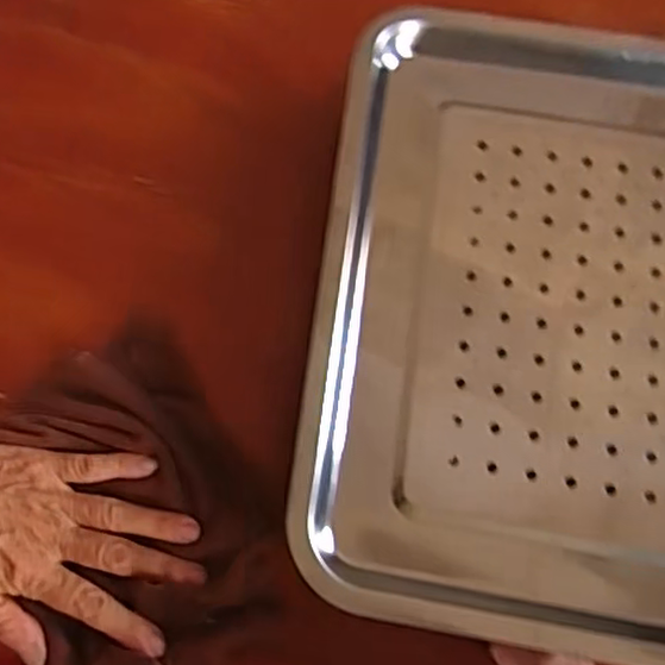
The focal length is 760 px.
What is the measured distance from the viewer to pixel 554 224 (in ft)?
1.535

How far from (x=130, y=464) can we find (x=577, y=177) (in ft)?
0.996

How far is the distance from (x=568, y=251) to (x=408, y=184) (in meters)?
0.095

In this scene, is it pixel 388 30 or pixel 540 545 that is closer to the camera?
pixel 540 545

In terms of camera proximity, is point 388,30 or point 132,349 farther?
point 388,30

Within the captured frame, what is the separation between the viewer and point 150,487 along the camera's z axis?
40.5cm

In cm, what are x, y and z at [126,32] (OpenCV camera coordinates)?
(-14.1, -20.3, 51.2)

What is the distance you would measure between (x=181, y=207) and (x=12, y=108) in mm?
132

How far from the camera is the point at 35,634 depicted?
360 millimetres

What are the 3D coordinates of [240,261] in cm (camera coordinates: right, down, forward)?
(-5.7, -4.2, 45.5)

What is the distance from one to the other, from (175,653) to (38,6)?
428 millimetres

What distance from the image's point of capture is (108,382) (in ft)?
1.360

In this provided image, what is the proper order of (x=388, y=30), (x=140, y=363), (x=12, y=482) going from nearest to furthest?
(x=12, y=482) → (x=140, y=363) → (x=388, y=30)

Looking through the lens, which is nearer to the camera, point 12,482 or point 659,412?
point 12,482

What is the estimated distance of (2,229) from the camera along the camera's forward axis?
0.450 metres

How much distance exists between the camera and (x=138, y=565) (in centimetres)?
37.9

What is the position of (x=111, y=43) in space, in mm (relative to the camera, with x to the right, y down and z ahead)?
(-151, -195, 508)

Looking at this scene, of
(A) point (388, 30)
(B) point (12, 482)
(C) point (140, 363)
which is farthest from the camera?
(A) point (388, 30)

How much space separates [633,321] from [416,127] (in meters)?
0.162

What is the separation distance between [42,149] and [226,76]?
0.433ft

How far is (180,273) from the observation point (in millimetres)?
450

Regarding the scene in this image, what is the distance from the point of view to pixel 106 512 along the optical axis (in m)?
0.388

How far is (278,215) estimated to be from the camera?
1.542ft
